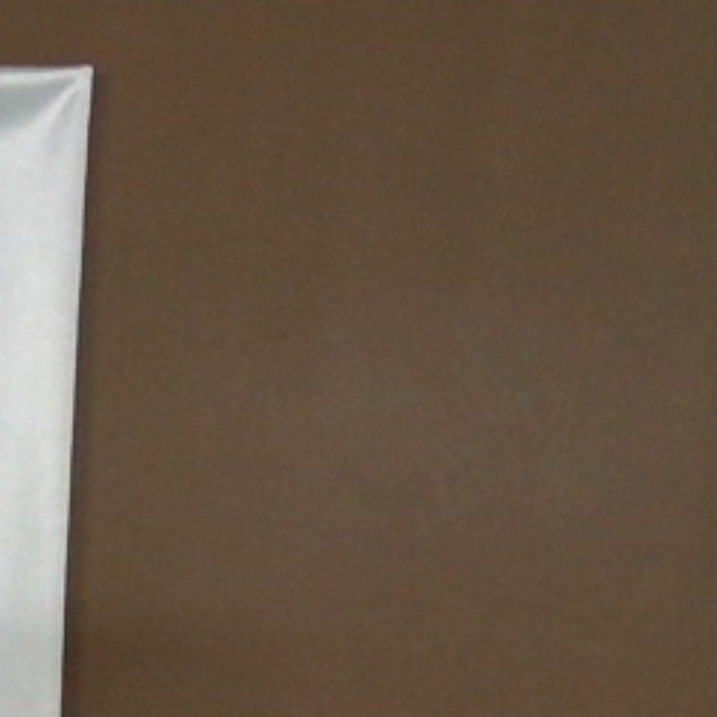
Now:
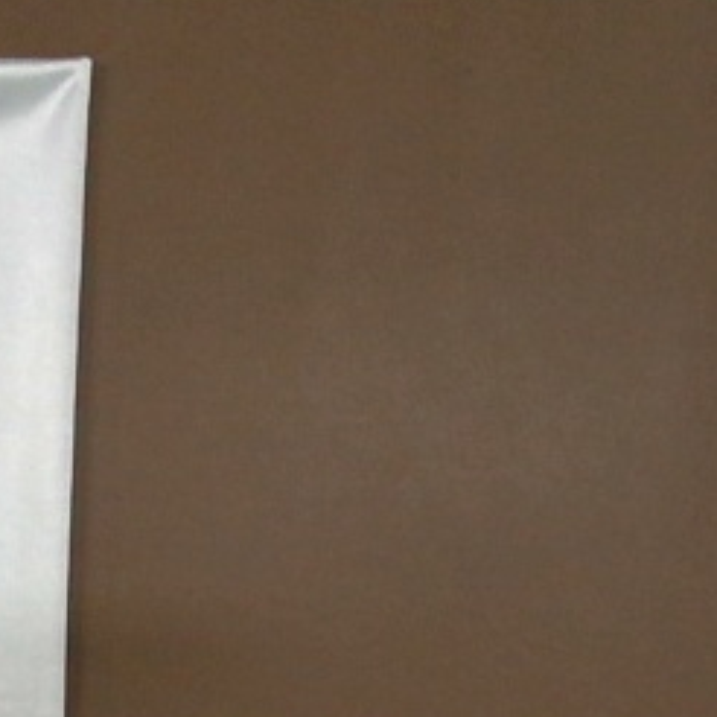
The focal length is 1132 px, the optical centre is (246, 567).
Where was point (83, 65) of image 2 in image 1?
[83, 73]
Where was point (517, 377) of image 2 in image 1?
[535, 401]
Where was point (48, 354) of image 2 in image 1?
[44, 374]
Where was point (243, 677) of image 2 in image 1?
[247, 713]
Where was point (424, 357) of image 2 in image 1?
[437, 379]
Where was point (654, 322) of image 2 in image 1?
[677, 344]
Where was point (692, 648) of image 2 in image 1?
out of view
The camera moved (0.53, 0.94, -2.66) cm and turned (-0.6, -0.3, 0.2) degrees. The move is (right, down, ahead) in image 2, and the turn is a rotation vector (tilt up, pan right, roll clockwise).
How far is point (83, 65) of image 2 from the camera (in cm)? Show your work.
Same point in image 1: (83, 73)
Lens distortion: small
Without the rotation = (83, 73) rotated by (0.6, 0.3, -0.2) degrees = (87, 60)
Parallax in y = 60 - 65 = -5 px, too small to triangulate
Estimated depth: about 57.8 cm
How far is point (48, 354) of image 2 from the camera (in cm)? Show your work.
Same point in image 1: (44, 374)
Lens distortion: small
Without the rotation = (44, 374) rotated by (0.6, 0.3, -0.2) degrees = (49, 363)
Parallax in y = 363 - 354 = 9 px, too small to triangulate
Estimated depth: about 58.9 cm
